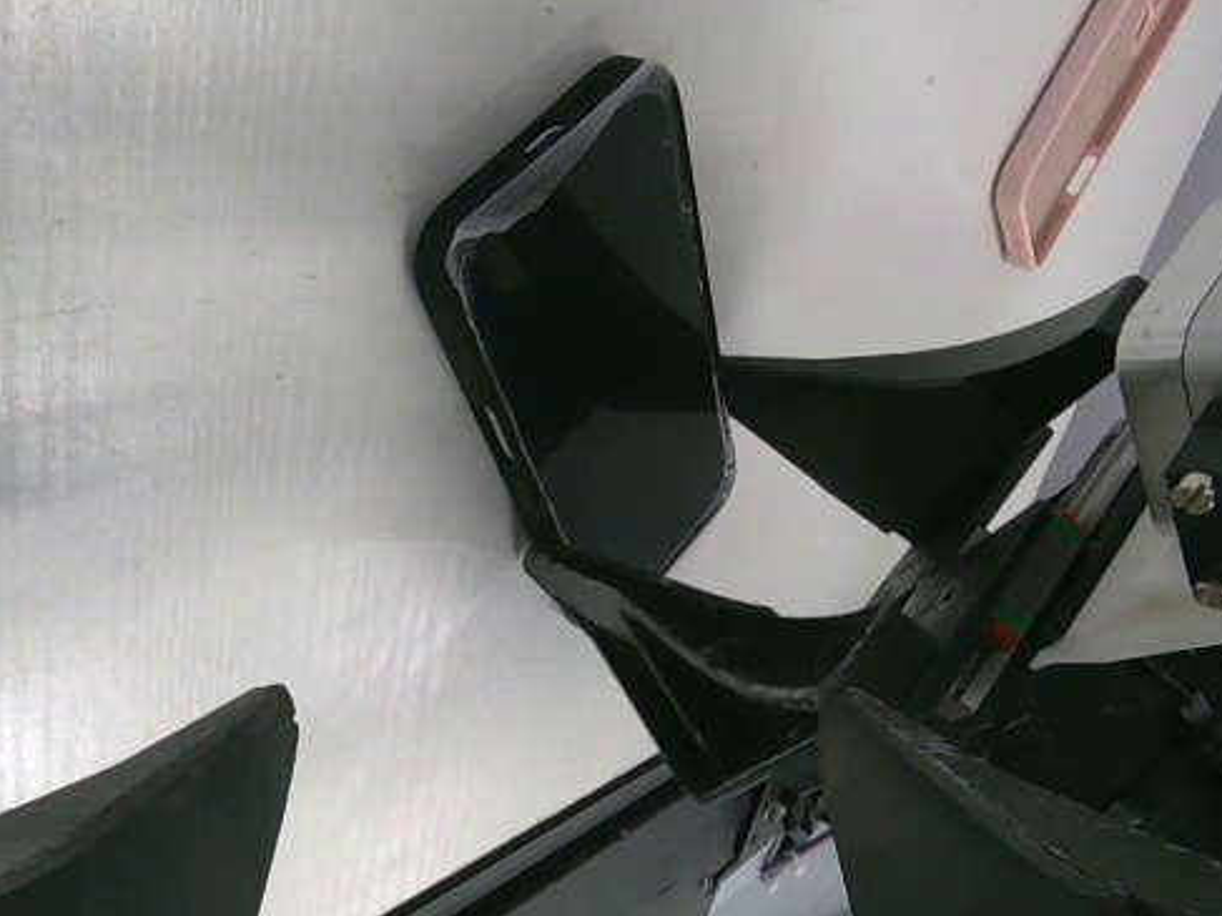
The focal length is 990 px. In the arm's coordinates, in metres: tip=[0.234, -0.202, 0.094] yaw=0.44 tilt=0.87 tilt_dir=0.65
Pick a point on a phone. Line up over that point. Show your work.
Phone: pixel (560, 274)
Where the gripper would land: (242, 501)
Gap right in the picture ≈ 0.078 m
Gap up in the picture ≈ 0.023 m
Picture right, in the arm's axes = (cos(yaw), sin(yaw)) = (cos(0.44), sin(0.44)) = (0.905, 0.426)
Picture up, in the arm's axes = (-sin(yaw), cos(yaw)) = (-0.426, 0.905)
Move = gap right × picture right + gap up × picture up = 0.078 × (0.905, 0.426) + 0.023 × (-0.426, 0.905) = (0.061, 0.054) m
New position = tip + move = (0.234, -0.202) + (0.061, 0.054) = (0.295, -0.148) m
Length of the move = √(0.061² + 0.054²) = 0.081 m
Lined up before the move (within 0.02 m)? 0.081 ≥ 0.02, so no
